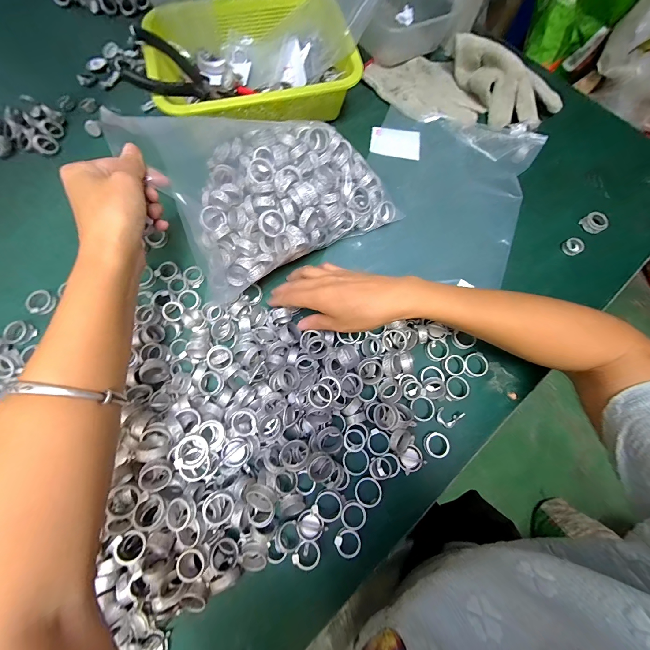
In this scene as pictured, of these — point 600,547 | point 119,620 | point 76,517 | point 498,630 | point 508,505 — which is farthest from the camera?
point 508,505

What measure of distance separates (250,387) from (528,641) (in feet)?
0.878

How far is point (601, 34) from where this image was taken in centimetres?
100.2

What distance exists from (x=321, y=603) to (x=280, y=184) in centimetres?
42.0

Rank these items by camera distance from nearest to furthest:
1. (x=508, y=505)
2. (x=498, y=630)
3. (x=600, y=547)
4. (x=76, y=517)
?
(x=76, y=517), (x=498, y=630), (x=600, y=547), (x=508, y=505)

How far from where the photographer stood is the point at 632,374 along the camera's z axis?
0.238 metres

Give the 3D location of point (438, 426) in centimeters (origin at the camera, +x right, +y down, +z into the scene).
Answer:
(12.6, 11.2, 32.2)

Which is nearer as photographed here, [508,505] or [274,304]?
[274,304]

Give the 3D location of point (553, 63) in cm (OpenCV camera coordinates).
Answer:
(87.0, -99.6, 110.8)

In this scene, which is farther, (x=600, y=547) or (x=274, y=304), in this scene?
(x=274, y=304)

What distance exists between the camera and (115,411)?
0.621 ft

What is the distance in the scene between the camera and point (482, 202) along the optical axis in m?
0.399

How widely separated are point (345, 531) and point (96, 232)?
0.336 metres

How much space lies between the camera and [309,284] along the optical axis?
30.6cm

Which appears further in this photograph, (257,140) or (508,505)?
(508,505)

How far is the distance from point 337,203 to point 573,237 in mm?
325

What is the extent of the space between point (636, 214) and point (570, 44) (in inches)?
47.09

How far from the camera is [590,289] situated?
1.269 feet

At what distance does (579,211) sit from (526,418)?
0.818m

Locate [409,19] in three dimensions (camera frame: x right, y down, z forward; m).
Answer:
(0.146, -0.528, 0.503)

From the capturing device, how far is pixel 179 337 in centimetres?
34.2

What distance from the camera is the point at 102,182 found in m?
0.219

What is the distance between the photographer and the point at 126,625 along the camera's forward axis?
0.257 meters
